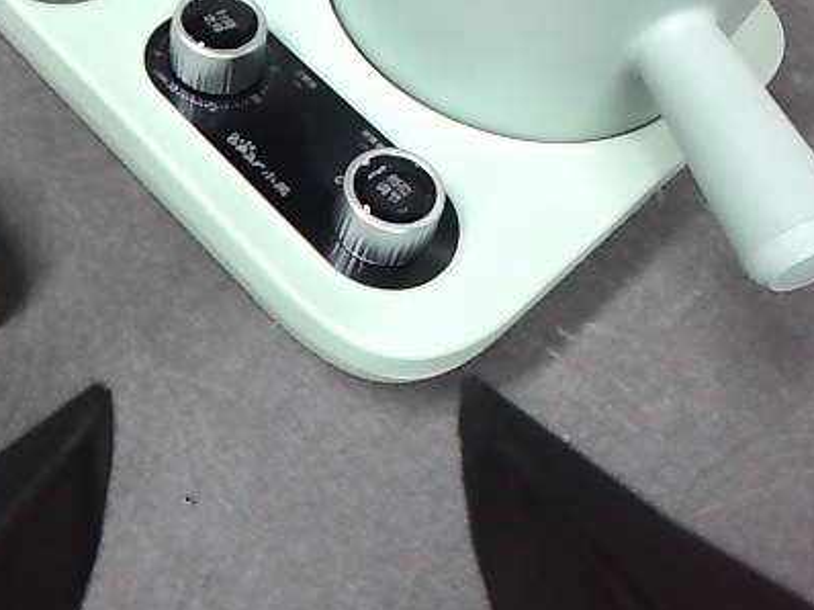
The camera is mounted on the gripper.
Should the TCP slide left or right to align with the steamer handle @ (792, 226)?

right

